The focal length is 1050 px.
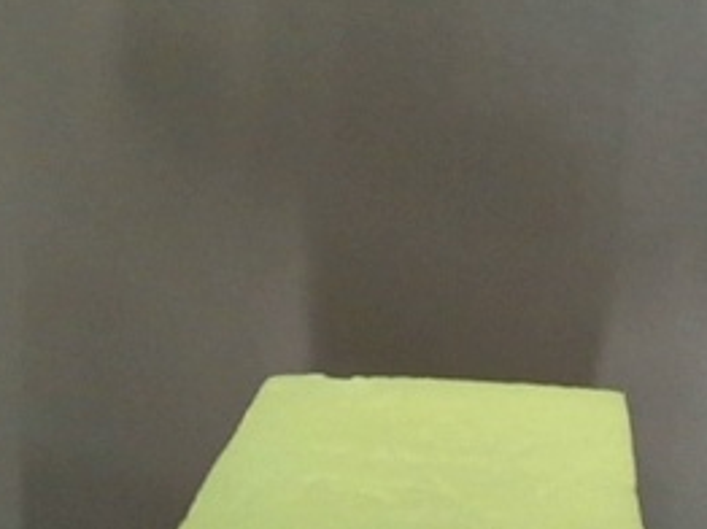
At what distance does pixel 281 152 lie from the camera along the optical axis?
9.02 inches

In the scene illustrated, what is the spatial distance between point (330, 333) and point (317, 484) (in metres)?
0.096

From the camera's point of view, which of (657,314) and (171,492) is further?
(171,492)

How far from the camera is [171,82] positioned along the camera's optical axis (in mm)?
235

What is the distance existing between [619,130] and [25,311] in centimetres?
14.5

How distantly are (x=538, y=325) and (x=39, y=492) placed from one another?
13.2 centimetres

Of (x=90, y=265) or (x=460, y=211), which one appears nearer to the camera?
(x=460, y=211)

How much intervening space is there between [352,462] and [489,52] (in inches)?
3.97

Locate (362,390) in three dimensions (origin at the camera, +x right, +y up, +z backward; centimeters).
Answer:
(0.2, -1.9, -16.4)

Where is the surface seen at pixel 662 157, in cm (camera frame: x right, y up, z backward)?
(6.1, 2.1, -20.2)

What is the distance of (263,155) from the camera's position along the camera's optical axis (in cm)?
23.1

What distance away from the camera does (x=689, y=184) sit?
0.659 feet

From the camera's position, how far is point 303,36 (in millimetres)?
223

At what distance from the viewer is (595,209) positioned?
208 mm

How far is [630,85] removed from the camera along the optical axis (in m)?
0.202

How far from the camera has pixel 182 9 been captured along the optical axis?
0.759 feet

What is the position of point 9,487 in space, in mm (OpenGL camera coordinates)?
(-83, -54, -268)

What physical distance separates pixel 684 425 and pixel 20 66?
16.7 centimetres

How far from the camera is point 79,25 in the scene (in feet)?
0.788

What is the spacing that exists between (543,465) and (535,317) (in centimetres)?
7.8

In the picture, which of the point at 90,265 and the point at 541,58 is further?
the point at 90,265
